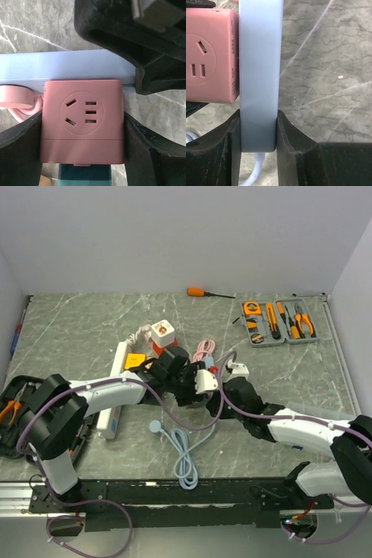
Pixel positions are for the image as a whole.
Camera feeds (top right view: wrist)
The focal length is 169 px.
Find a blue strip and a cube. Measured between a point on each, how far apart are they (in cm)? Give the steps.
Blue strip: at (260, 58), depth ≈ 10.8 cm
Cube: at (188, 54), depth ≈ 10.3 cm
Gap in the image plane ≈ 4.4 cm
Depth gap = 10.8 - 10.3 = 0.5 cm
Total distance = √(gap in the image plane² + depth gap²) = √(4.4² + 0.5²) = 4.4 cm
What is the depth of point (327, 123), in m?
0.165
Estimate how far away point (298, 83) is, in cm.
17.3
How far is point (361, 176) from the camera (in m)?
0.029
